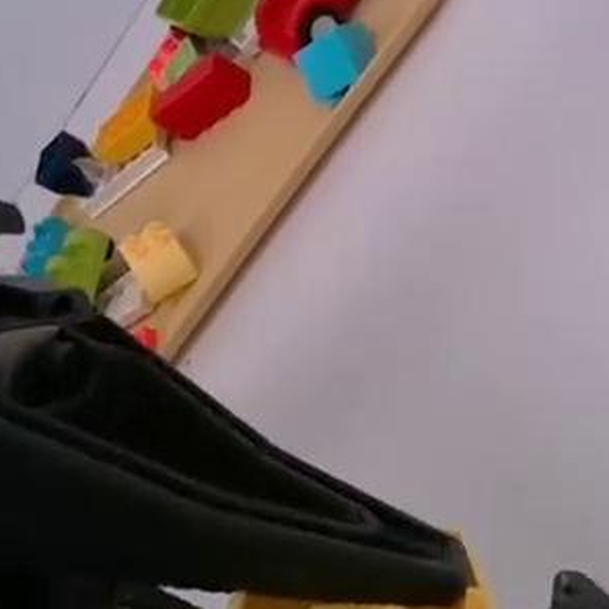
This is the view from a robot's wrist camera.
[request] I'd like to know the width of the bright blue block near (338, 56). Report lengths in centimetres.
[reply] 2.9 centimetres
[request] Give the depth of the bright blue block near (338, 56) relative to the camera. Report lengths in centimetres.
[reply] 42.3 centimetres
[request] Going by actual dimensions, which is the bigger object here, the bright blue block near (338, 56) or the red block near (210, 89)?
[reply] The red block
